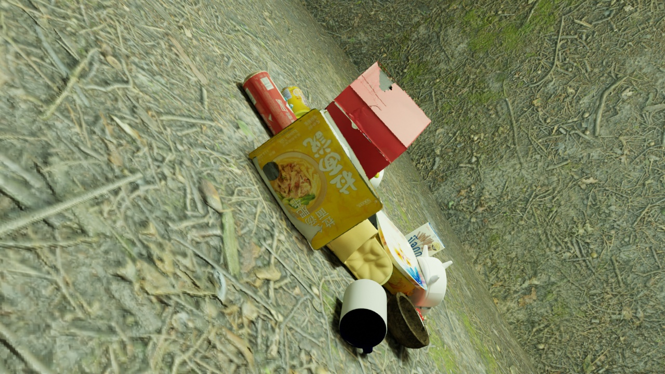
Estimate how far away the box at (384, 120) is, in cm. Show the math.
Edges: (346, 87), (403, 152)
True span ≈ 21.7 cm
Span in pixels = √((403 − 346)² + (152 − 87)²) = 86 px
Focal length ≈ 480 px
Depth = focal length × true span / span in pixels = 480 × 21.7 / 86 = 121.1 cm
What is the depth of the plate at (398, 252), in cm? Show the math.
Edges: (380, 210), (409, 294)
True span ≈ 21.1 cm
Span in pixels = √((409 − 380)² + (294 − 210)²) = 89 px
Depth = focal length × true span / span in pixels = 480 × 21.1 / 89 = 113.8 cm
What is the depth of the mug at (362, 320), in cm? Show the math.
Edges: (365, 278), (362, 353)
True span ≈ 13.0 cm
Span in pixels = √((365 − 362)² + (353 − 278)²) = 75 px
Depth = focal length × true span / span in pixels = 480 × 13.0 / 75 = 83.2 cm
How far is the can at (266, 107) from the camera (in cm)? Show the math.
Edges: (251, 74), (286, 127)
True span ≈ 14.5 cm
Span in pixels = √((286 − 251)² + (127 − 74)²) = 64 px
Depth = focal length × true span / span in pixels = 480 × 14.5 / 64 = 108.8 cm
